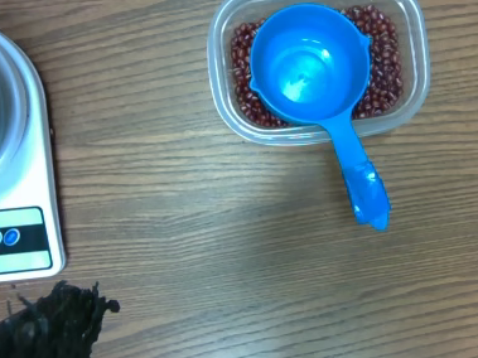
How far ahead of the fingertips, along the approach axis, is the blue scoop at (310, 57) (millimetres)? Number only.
273
